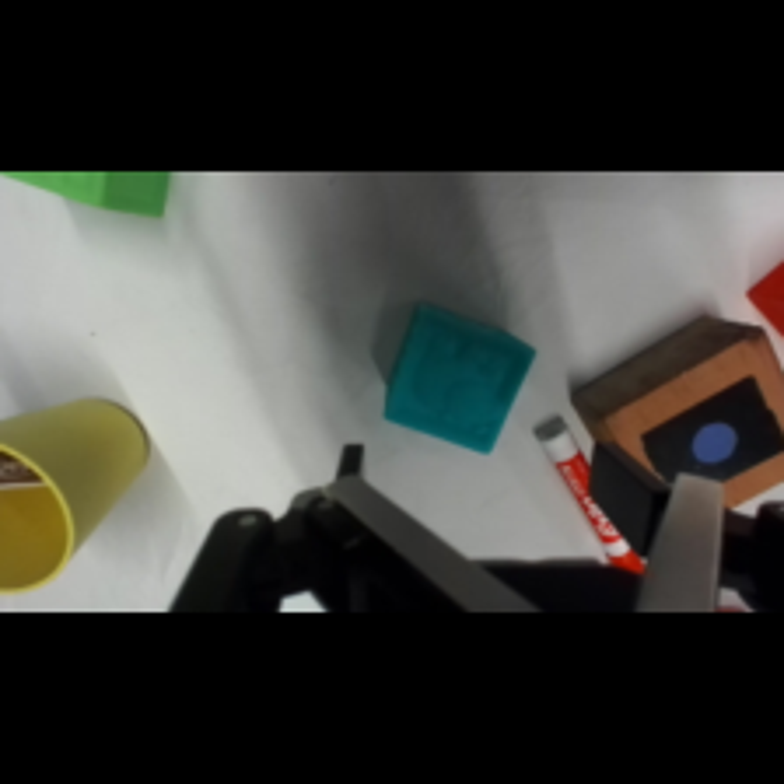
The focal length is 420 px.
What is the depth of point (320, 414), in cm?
25.7
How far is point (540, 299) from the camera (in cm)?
23.6
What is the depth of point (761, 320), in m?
0.24
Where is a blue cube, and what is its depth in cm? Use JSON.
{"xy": [456, 376], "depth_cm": 19.8}
